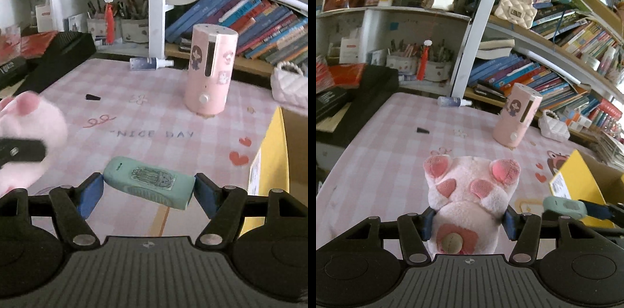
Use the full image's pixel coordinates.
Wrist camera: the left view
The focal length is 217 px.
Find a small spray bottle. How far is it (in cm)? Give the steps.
Location: (149, 63)
Edges: (129, 64), (173, 62)
Size in pixels = √((173 - 129)² + (64 - 62)²) = 44 px
True size ≈ 12.0 cm
Depth = focal length × true size / size in pixels = 217 × 12.0 / 44 = 59.2 cm
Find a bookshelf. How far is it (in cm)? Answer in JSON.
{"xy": [285, 21], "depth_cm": 45.9}
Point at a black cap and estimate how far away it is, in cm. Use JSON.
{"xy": [93, 97], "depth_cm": 45.4}
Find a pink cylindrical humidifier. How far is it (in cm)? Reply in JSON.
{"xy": [208, 70], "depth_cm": 35.0}
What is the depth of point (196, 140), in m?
0.359
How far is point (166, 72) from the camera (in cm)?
56.0
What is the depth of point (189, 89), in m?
0.409
